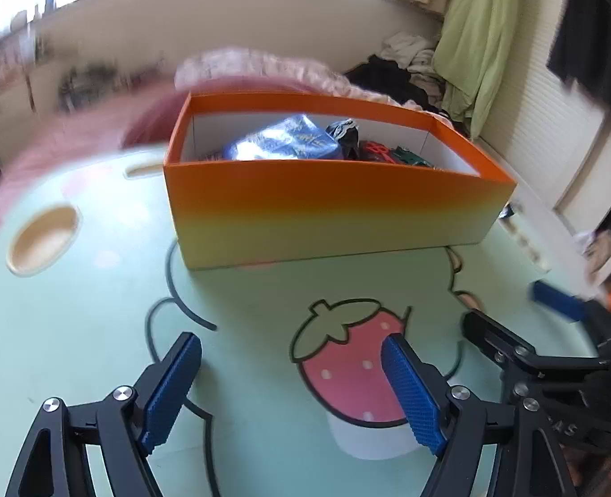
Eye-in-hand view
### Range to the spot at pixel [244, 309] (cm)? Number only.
13.5

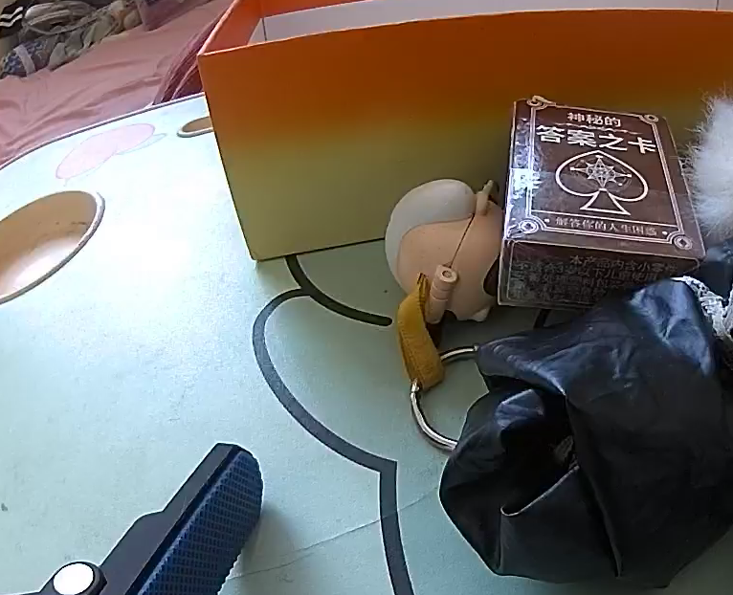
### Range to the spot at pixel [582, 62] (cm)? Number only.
14.5

